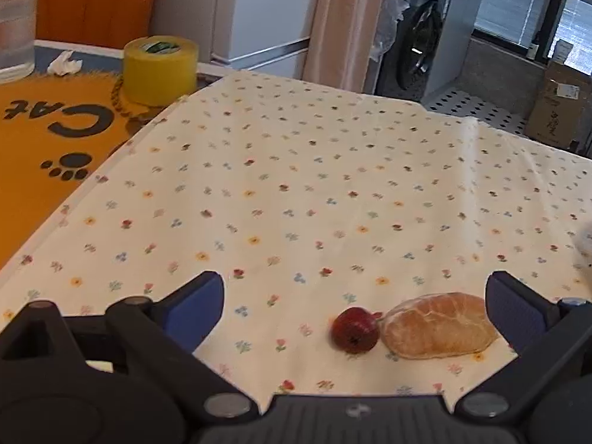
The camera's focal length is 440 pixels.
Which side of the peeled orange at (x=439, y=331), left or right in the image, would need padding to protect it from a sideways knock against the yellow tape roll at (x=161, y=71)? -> left
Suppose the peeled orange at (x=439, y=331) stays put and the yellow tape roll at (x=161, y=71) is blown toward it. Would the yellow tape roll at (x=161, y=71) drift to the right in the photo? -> yes
